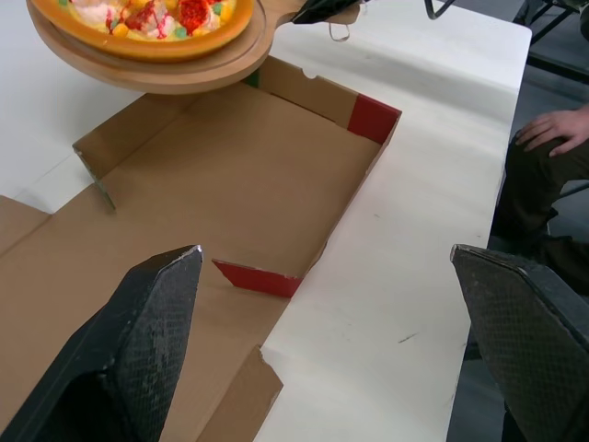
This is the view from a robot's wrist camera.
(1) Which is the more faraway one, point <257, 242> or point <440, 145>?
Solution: Ranking point <257, 242> and point <440, 145> by depth, the farther comes out as point <440, 145>.
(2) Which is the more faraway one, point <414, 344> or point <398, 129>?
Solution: Ranking point <414, 344> and point <398, 129> by depth, the farther comes out as point <398, 129>.
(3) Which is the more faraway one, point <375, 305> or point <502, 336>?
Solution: Ranking point <375, 305> and point <502, 336> by depth, the farther comes out as point <375, 305>.
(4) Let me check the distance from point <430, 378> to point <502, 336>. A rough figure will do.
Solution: distance from point <430, 378> to point <502, 336> is roughly 21 cm
